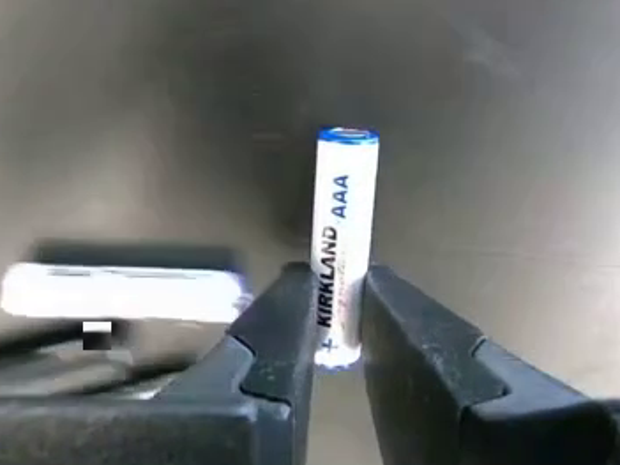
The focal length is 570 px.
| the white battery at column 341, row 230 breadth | 1.1 centimetres |
